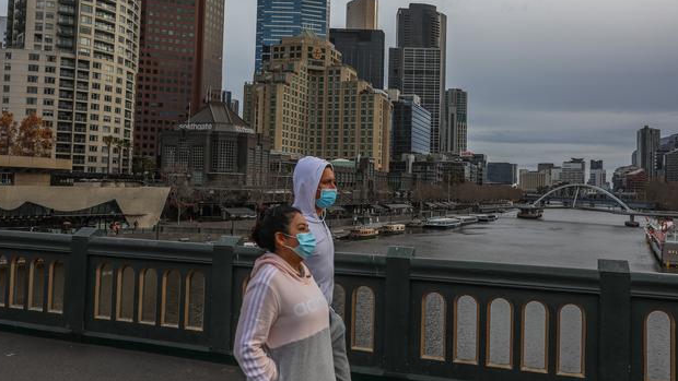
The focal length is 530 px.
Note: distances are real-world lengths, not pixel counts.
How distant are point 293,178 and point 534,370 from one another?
3080 millimetres

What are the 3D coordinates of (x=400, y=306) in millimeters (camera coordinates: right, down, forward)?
(622, 1168, 5385)

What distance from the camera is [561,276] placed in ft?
16.6

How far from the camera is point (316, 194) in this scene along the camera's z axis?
4.05m

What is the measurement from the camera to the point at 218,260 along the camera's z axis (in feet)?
19.7

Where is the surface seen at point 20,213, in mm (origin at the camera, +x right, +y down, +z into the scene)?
(-26105, 1885, 43839)

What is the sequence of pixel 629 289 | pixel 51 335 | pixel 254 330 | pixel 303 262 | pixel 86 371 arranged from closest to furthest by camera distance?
1. pixel 254 330
2. pixel 303 262
3. pixel 629 289
4. pixel 86 371
5. pixel 51 335

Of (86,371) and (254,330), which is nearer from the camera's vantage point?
(254,330)

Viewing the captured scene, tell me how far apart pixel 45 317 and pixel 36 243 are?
3.08 feet

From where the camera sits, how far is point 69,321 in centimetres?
664

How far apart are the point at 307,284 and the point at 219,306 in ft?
10.7

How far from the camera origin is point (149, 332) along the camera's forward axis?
6.37 m

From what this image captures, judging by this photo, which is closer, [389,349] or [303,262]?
[303,262]

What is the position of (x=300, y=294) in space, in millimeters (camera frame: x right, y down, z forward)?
(-214, 573, 2949)

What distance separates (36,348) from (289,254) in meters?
4.93

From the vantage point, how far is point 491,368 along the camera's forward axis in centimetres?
521

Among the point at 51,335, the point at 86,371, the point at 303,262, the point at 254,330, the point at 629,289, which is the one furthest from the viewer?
the point at 51,335

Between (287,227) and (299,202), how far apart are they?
3.25ft

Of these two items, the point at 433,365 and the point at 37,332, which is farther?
the point at 37,332

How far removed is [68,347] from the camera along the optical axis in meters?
6.44

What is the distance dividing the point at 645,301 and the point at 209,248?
442 cm

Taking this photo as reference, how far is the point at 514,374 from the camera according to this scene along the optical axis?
5139 millimetres

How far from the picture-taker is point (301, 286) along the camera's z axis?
9.77 feet
